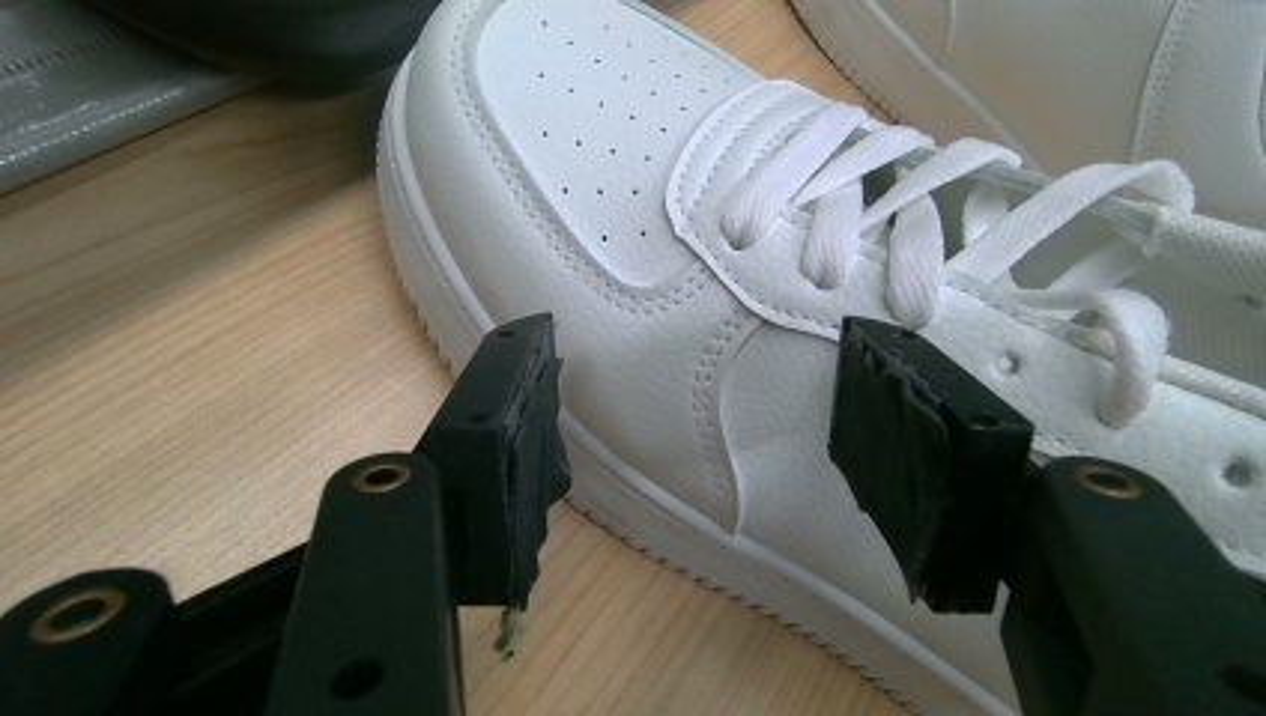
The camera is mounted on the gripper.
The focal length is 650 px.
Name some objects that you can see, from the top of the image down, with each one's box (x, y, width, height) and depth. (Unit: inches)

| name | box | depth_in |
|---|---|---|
| white sneaker | [379, 0, 887, 713] | 4.7 |
| black plastic object | [0, 316, 570, 400] | 2.4 |
| black plastic object | [830, 319, 436, 397] | 2.5 |

